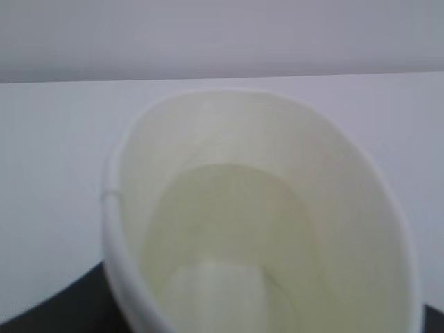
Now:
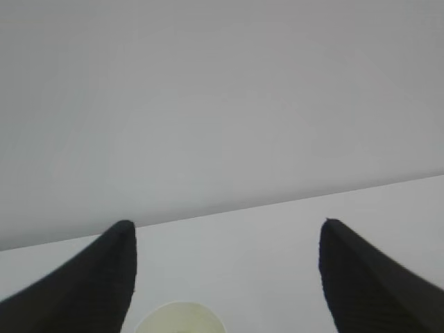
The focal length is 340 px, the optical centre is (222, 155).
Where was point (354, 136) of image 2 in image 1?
out of view
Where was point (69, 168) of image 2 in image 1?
out of view
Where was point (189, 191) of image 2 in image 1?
[213, 41]
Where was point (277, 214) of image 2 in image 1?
[327, 84]
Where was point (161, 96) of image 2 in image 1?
out of view
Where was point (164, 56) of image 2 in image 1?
out of view
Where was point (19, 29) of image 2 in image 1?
out of view
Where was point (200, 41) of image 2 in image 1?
out of view
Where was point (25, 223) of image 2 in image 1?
[7, 54]
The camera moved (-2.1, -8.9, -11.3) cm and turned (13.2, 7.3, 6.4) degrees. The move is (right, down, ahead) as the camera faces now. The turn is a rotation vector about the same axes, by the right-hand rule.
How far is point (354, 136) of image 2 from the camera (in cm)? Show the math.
In image 1: out of view, so can't triangulate
Depth ≈ 56.9 cm
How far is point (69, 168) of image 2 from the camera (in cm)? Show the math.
In image 1: out of view, so can't triangulate
Depth ≈ 45.5 cm
